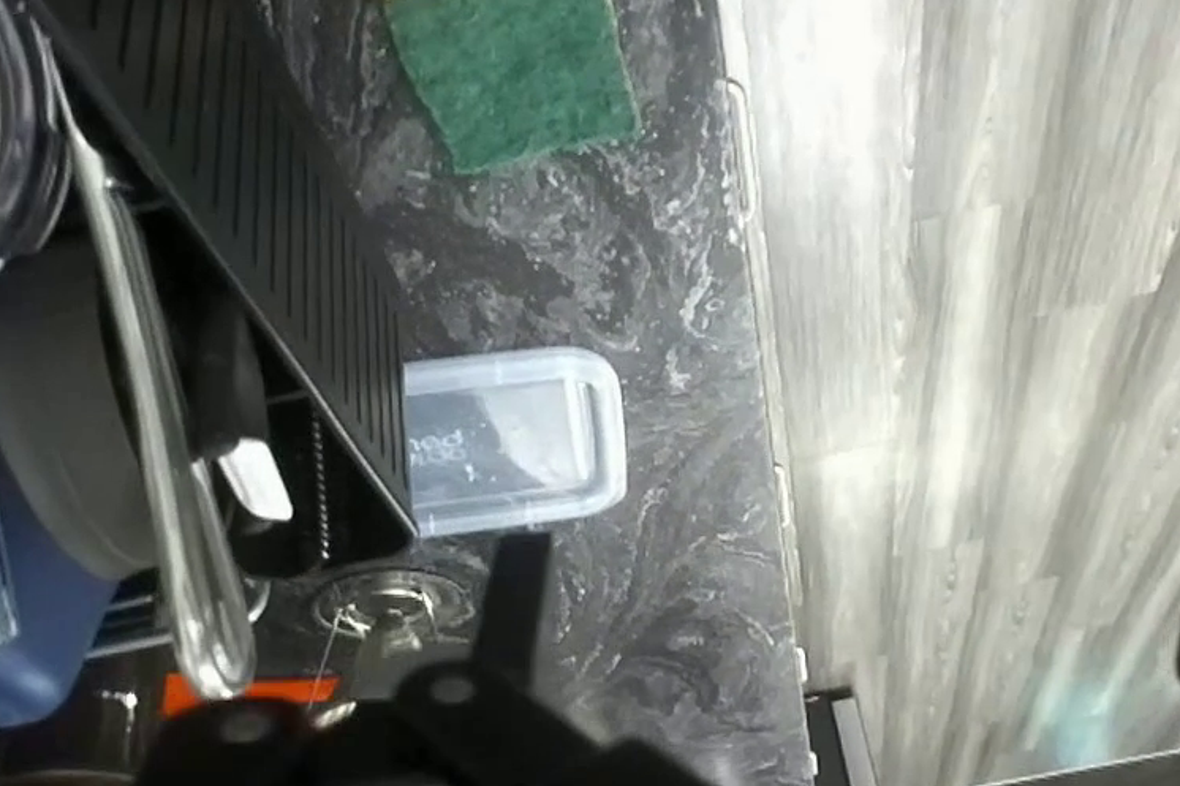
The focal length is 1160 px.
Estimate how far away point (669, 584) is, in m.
0.803
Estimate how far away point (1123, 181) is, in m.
1.853
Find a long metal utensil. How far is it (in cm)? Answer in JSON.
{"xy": [157, 405], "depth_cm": 23.0}
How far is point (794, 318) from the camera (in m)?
2.039
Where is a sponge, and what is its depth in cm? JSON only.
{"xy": [519, 62], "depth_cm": 39.4}
